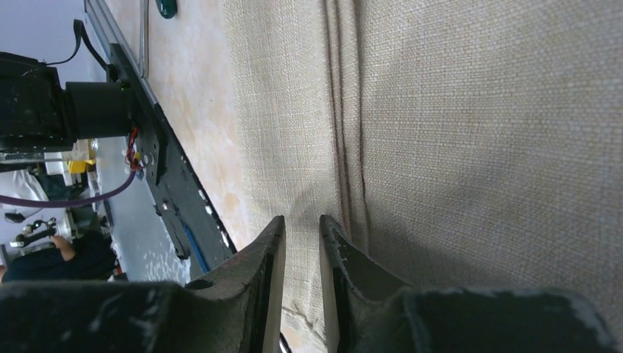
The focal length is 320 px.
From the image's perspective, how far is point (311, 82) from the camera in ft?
0.427

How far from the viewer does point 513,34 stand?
8.2cm

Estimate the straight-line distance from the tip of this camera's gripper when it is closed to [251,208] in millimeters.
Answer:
48

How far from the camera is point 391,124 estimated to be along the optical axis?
11.3 cm

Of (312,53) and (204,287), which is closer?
(204,287)

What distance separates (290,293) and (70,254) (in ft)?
9.382

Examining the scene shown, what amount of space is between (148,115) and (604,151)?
1.172ft

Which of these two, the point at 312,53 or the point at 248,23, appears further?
the point at 248,23

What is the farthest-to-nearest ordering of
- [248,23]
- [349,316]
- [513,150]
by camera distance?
1. [248,23]
2. [513,150]
3. [349,316]

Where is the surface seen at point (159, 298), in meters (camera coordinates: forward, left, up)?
(0.033, 0.016, -0.013)

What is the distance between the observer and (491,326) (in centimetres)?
3.1

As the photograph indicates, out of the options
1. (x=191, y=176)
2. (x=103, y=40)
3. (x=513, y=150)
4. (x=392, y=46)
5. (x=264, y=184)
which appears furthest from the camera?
(x=103, y=40)

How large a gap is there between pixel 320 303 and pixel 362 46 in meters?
0.121

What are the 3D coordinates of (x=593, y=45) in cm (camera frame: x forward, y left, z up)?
(7.1, -6.4, 3.0)

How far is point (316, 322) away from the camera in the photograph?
16.7 cm

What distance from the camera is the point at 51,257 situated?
228.6 centimetres

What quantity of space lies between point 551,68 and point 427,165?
41mm

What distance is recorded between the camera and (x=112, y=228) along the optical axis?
739 mm

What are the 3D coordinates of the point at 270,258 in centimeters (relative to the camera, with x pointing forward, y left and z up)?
(9.8, 1.3, -2.5)

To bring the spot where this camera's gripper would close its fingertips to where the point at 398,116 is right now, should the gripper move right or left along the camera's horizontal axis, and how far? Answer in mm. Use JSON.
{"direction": "right", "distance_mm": 34}

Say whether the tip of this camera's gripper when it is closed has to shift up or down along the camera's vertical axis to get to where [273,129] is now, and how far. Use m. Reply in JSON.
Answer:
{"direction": "up", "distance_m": 0.044}

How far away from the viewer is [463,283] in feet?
0.338

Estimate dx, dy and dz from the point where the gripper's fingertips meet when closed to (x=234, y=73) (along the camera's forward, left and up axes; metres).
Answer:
(0.015, 0.036, 0.075)

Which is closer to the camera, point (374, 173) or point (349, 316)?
point (349, 316)

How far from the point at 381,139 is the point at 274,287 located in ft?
0.212

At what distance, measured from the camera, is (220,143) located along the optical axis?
0.233 meters
